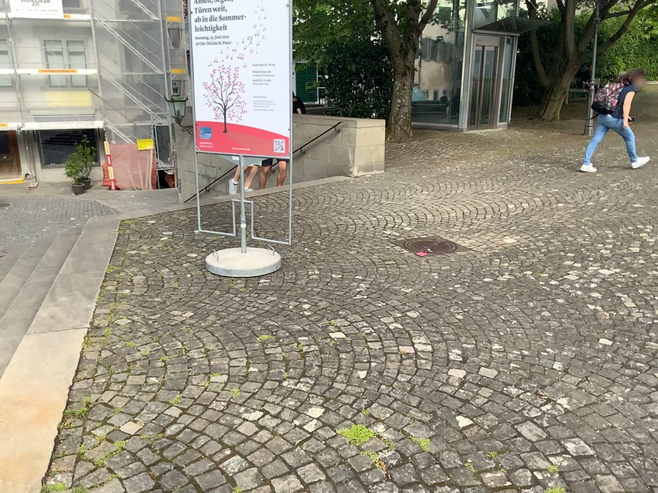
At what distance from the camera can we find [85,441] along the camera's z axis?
7.47ft

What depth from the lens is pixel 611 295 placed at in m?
3.88

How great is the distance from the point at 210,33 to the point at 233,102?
1.86ft

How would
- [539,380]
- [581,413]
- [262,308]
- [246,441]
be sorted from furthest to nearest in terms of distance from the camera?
[262,308]
[539,380]
[581,413]
[246,441]

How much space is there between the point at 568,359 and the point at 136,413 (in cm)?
229

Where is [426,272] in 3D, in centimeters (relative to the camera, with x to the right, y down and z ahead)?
(84, 21, 446)

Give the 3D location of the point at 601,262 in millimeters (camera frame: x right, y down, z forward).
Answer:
(2301, 126, 4520)

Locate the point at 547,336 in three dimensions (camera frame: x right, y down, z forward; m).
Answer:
(1.37, 0.55, 3.33)

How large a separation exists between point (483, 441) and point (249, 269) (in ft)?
8.37

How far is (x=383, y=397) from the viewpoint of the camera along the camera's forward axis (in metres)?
2.66

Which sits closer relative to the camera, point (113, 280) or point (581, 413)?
point (581, 413)

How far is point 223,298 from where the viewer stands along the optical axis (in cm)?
391

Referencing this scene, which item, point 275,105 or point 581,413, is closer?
point 581,413

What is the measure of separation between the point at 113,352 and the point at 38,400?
1.75 ft

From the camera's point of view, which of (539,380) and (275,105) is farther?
(275,105)

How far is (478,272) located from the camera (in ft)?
14.5

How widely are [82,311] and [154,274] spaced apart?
805 millimetres

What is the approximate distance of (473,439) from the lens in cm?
235

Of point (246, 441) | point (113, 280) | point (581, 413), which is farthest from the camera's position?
point (113, 280)

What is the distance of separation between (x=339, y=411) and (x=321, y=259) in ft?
7.66

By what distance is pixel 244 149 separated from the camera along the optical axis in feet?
14.5

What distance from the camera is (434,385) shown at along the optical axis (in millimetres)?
2785

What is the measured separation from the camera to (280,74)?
4160 millimetres
